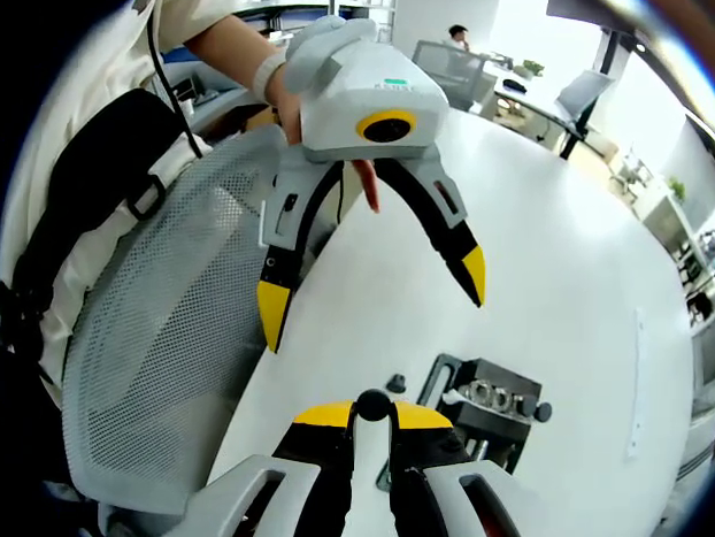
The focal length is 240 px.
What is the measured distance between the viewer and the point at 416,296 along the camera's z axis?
26.6cm

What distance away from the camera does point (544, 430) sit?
173 millimetres

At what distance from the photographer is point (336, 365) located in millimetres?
227

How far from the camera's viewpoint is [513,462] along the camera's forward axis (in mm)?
156

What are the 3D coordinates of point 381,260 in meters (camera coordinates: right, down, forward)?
(0.028, -0.010, 0.289)

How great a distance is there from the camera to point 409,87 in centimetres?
8.5

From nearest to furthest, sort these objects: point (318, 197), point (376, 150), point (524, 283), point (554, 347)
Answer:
point (376, 150) → point (318, 197) → point (554, 347) → point (524, 283)

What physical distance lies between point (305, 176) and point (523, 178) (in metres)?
0.473

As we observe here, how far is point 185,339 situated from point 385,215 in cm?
28.8

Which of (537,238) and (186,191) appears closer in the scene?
(186,191)

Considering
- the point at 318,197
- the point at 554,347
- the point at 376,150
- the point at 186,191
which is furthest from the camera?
the point at 554,347

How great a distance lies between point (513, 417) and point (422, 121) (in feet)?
0.766

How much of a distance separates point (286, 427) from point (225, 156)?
274 mm

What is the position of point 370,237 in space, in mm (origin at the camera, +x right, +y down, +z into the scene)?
(17, -39, 307)

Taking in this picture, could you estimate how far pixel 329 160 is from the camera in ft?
0.452

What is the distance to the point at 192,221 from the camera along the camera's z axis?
0.200m

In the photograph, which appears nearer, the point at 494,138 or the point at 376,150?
the point at 376,150

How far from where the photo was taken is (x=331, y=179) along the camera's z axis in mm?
159

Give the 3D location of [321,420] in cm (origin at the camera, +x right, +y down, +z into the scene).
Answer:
(-1.4, 5.7, 7.8)

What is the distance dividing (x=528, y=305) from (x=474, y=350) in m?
0.106

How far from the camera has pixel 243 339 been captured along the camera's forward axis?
0.261 meters

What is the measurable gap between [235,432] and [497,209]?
46.8cm
